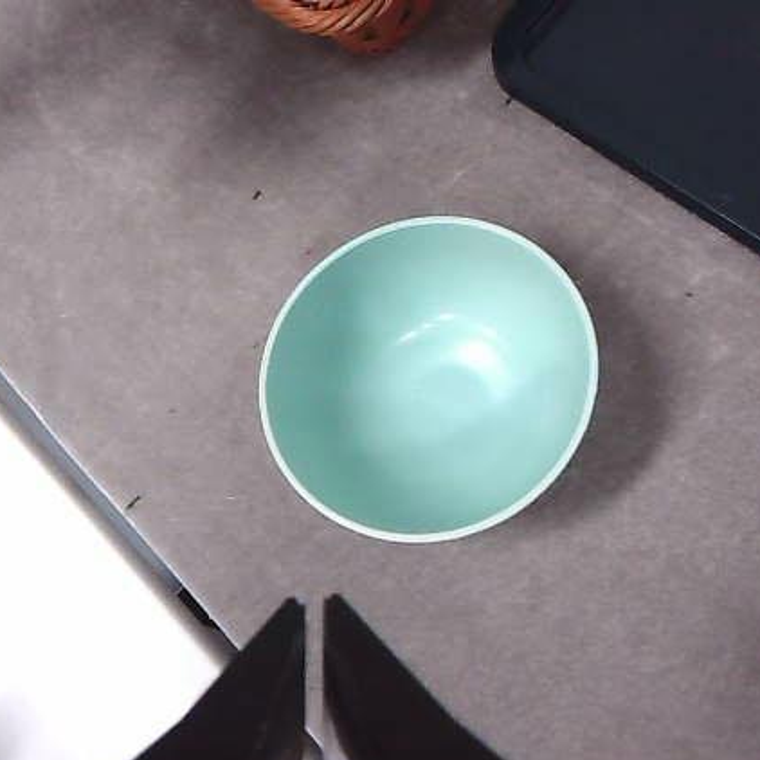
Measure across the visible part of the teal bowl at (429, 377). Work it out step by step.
Physical size ≈ 12.3 cm
Opposite edges: (260, 379), (597, 379)
Size in the image = 597 - 260 = 337 px
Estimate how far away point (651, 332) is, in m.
0.319
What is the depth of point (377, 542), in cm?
33.3
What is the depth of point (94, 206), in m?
0.424
